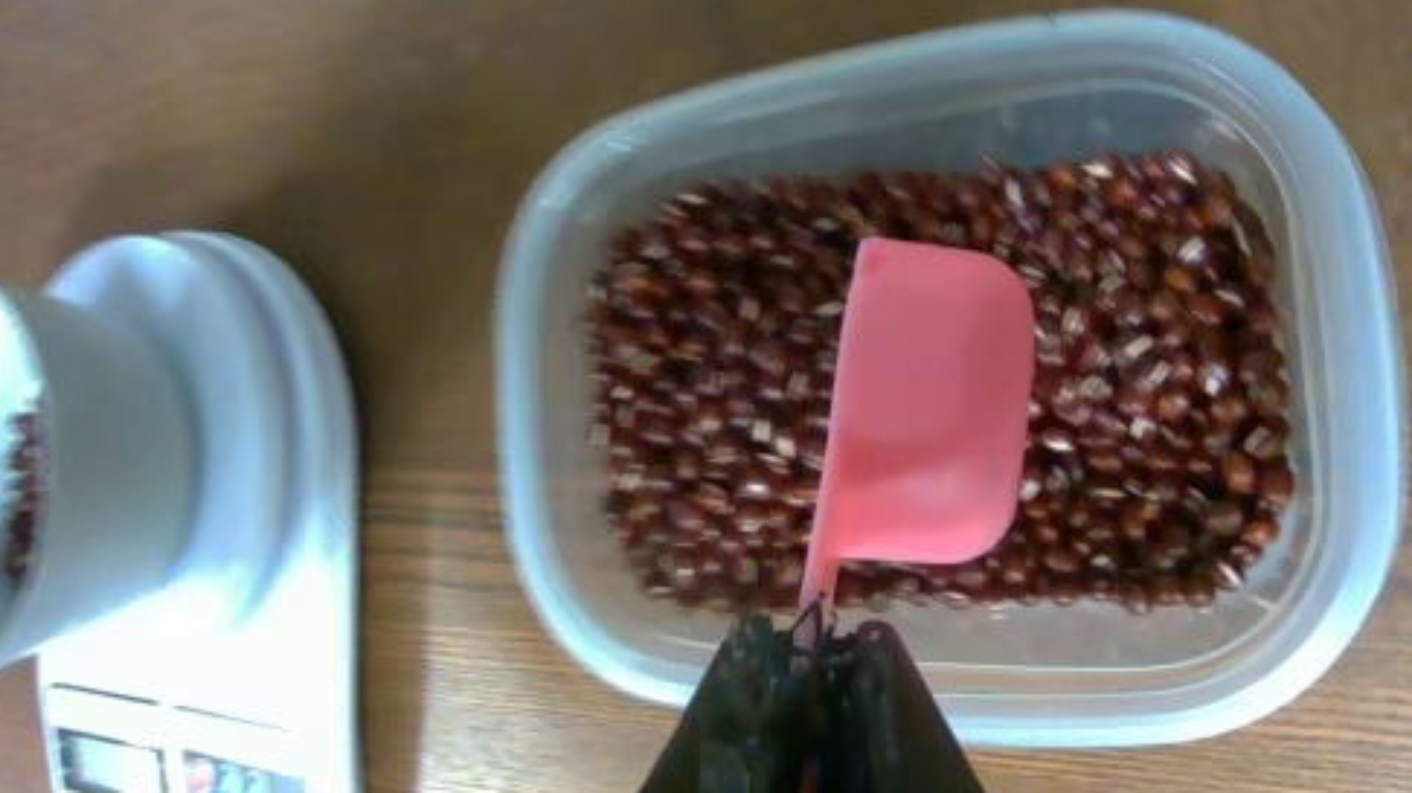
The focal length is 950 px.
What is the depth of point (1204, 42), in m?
0.146
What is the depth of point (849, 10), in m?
0.252
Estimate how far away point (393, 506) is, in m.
0.311
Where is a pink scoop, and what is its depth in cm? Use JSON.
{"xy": [934, 381], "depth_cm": 11.3}
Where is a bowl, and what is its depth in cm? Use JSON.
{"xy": [1029, 91], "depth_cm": 16.3}
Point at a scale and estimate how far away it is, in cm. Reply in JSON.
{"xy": [196, 689], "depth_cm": 31.4}
